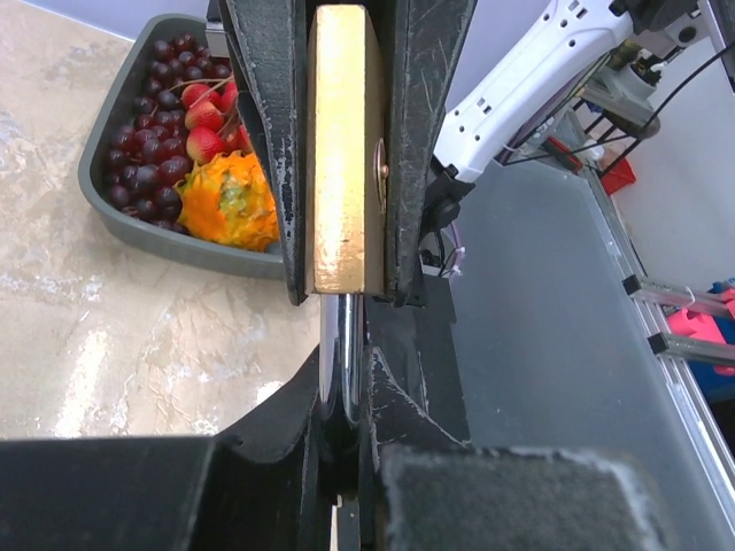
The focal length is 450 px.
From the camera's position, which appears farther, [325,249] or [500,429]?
[500,429]

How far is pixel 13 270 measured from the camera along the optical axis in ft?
1.219

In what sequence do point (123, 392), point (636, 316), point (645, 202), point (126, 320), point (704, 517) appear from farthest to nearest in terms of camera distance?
point (645, 202)
point (636, 316)
point (704, 517)
point (126, 320)
point (123, 392)

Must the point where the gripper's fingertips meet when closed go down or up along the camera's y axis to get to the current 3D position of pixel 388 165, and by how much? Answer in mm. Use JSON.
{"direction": "up", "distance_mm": 50}

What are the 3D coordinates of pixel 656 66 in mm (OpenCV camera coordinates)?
(774, -587, 1217)

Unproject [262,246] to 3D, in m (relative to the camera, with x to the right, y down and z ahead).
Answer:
(-0.109, -0.032, 0.434)

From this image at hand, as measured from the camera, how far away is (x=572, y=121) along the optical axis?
3.544 feet

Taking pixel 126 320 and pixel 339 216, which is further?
pixel 126 320

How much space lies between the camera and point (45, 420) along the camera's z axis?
328 millimetres

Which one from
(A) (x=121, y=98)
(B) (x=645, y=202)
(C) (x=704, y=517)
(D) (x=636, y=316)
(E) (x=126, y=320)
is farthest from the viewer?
(B) (x=645, y=202)

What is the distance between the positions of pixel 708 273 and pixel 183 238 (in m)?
2.481

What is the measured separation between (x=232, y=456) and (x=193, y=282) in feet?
1.441

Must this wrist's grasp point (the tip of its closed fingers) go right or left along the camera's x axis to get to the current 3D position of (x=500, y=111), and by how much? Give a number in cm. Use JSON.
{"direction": "right", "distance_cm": 12.6}

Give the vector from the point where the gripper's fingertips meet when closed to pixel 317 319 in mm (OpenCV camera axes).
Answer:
(-53, 19, 333)

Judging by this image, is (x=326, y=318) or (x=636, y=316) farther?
(x=636, y=316)

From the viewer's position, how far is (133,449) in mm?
33

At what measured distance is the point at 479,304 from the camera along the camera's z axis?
0.594 m

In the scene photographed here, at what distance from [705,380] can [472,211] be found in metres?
0.568

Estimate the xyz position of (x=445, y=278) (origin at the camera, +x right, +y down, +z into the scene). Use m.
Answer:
(0.092, -0.001, 0.591)

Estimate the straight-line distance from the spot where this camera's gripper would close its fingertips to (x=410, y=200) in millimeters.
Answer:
64

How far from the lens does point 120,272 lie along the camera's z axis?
411 millimetres

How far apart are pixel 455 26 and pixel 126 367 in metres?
0.378

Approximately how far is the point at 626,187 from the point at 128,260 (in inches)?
108.75

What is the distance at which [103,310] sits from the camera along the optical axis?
0.387 m

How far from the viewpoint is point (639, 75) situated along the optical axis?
49.71 inches

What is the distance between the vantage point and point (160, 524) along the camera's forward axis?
30 millimetres

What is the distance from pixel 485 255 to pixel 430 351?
20.8 centimetres
